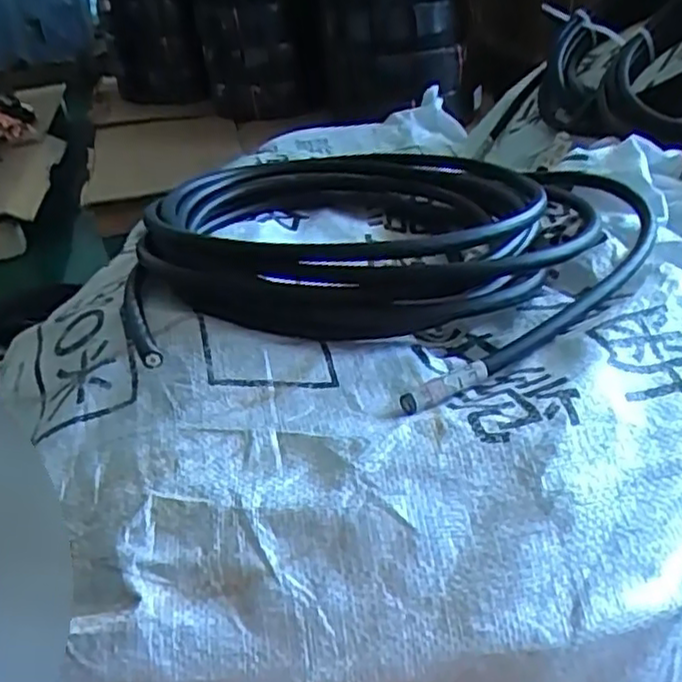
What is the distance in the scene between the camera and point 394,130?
1.09m

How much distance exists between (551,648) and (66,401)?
28.4 centimetres

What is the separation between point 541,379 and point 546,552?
3.66 inches

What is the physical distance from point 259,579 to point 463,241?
21.9 centimetres

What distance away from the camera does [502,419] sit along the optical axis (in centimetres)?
34.2

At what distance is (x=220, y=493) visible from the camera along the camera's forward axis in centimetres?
33.4

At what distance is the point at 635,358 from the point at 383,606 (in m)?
0.18

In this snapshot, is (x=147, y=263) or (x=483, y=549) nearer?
(x=483, y=549)

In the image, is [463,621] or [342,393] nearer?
[463,621]

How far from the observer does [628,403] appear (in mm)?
350

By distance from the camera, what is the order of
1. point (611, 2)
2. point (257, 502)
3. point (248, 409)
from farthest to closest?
point (611, 2) > point (248, 409) > point (257, 502)

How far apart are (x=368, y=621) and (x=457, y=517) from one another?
0.06 meters

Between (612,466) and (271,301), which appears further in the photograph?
(271,301)

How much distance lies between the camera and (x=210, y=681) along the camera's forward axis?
303 millimetres

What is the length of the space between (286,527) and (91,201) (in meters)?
1.40

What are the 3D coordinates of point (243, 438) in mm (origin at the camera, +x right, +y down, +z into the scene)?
(-50, 50, 363)

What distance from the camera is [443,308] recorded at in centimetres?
40.9

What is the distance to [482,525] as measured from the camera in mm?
318

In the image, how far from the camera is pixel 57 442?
39.1cm

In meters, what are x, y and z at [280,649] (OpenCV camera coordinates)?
(-0.026, 0.132, 0.305)

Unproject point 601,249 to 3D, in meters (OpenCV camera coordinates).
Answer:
(0.166, -0.058, 0.452)

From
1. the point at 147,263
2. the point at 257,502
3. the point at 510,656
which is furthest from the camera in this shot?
the point at 147,263

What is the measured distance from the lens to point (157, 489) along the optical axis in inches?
13.59
